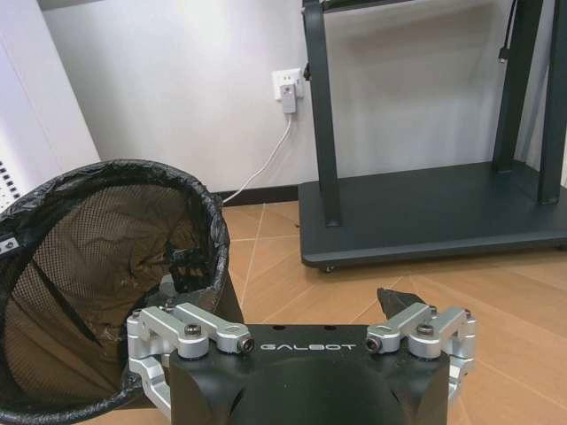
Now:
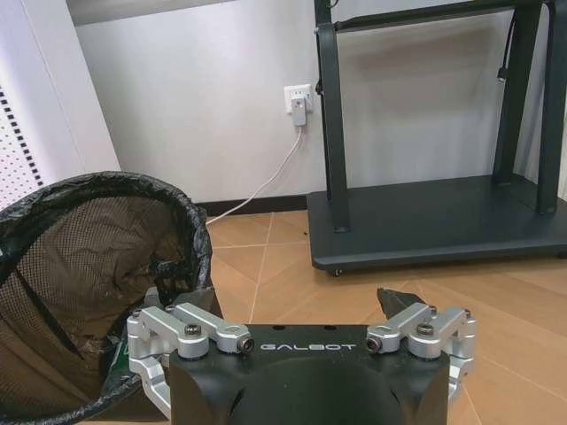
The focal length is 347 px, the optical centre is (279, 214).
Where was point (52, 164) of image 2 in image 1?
[24, 165]
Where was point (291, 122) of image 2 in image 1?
[280, 110]
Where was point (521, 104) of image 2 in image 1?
[523, 86]
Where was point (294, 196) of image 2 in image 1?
[286, 186]
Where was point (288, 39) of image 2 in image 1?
[275, 20]
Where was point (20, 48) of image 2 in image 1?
out of view
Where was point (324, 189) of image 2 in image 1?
[316, 179]
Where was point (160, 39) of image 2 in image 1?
[139, 23]
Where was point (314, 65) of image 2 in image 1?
[302, 49]
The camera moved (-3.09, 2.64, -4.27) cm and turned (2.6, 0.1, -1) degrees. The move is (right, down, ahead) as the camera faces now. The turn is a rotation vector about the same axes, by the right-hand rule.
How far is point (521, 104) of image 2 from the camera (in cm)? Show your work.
In image 1: (523, 86)
Lens distortion: small
With the camera's turn undone = (523, 86) rotated by (-2.6, -0.1, 1) degrees = (520, 108)
Disparity in y = 108 - 104 = 4 px, too small to triangulate
Depth by eye ≈ 94.3 cm
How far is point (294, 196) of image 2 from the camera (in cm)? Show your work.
In image 1: (286, 186)
Lens distortion: small
With the camera's turn undone = (286, 186) rotated by (-2.6, -0.1, 1) degrees = (286, 202)
Disparity in x = 286 - 294 = -8 px, too small to triangulate
Depth by eye ≈ 125.3 cm
